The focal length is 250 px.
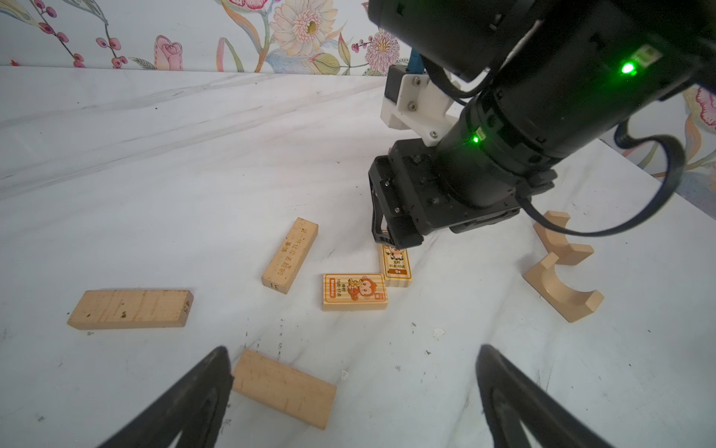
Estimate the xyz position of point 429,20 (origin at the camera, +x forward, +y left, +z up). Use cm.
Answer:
(10.4, -3.1, 7.6)

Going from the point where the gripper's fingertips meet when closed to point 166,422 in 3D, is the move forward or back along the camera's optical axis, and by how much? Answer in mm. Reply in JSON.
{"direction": "back", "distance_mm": 30}

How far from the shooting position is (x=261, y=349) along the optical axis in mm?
207

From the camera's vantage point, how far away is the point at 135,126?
1.153 ft

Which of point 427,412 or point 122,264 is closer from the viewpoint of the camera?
point 427,412

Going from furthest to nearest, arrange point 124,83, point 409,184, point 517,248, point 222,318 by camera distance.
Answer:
point 124,83 → point 517,248 → point 222,318 → point 409,184

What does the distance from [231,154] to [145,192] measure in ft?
0.35

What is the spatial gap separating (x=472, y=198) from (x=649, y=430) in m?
0.25

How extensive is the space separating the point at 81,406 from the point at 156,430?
186mm

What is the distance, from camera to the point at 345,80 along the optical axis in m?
0.55

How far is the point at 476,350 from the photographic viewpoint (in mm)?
233

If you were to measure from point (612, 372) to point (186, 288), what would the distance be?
0.41 m

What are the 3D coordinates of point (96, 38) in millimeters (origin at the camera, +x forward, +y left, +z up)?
(438, 451, 292)

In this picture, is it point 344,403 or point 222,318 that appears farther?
point 222,318

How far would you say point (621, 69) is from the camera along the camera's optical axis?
9.1 cm

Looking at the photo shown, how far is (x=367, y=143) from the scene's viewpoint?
41.4cm

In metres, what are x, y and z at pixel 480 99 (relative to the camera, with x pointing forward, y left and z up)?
(0.141, -0.070, 0.062)

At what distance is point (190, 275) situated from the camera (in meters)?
0.23

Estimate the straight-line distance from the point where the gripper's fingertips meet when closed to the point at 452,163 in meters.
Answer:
0.13

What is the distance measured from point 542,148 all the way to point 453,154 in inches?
1.86

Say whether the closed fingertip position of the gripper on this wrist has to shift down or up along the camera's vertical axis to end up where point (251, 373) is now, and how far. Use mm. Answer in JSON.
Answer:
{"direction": "down", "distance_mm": 56}

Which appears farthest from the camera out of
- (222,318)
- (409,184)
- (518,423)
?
(222,318)

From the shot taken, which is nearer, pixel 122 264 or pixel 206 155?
pixel 122 264

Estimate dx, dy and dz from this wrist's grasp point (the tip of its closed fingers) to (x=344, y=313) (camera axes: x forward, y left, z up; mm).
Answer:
(142, 9, -33)

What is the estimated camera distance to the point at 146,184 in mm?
292

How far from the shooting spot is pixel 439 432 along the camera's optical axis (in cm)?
19.0

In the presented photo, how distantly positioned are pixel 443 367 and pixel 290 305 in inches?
5.71
